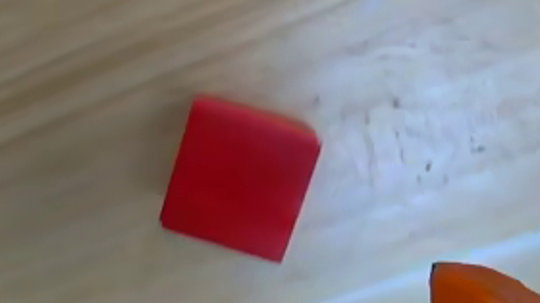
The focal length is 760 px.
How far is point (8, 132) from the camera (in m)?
0.270
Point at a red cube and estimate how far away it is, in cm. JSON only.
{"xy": [240, 178], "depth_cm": 22.6}
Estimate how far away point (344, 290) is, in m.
0.275
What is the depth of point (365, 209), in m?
0.266
